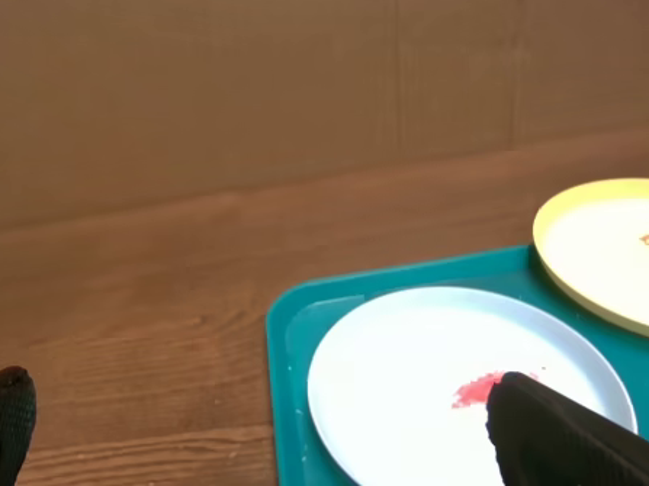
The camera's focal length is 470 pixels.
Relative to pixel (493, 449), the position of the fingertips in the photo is higher.
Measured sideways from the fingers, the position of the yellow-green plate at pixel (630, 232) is 31.2 cm to the right.
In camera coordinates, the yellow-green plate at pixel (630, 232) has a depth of 39.7 cm.
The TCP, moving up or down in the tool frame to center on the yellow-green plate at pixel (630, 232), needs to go 10.7 cm down.
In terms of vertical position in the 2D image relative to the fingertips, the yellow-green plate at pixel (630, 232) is further up.
